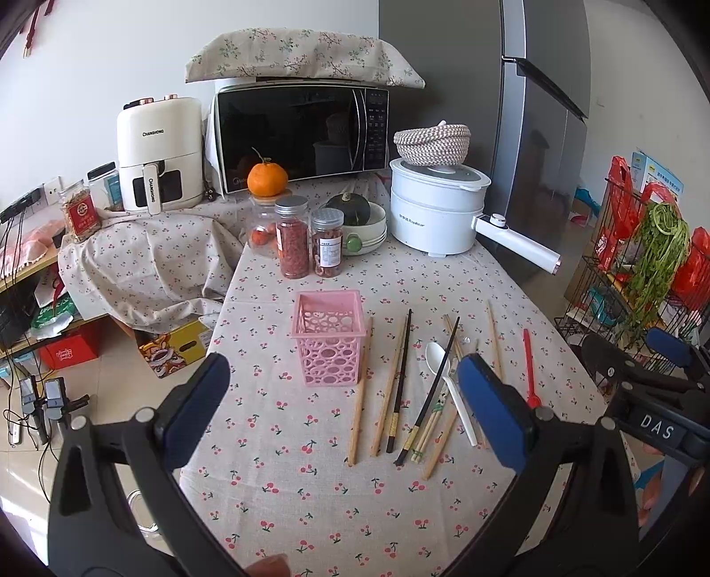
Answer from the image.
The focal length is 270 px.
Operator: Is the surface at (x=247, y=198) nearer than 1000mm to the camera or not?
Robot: Yes.
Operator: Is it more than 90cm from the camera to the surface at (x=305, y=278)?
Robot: No.
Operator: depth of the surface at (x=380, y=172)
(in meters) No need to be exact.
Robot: 0.85m.
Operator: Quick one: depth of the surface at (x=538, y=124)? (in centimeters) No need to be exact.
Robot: 52cm.
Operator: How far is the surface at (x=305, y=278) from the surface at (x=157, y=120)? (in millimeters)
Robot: 505mm.
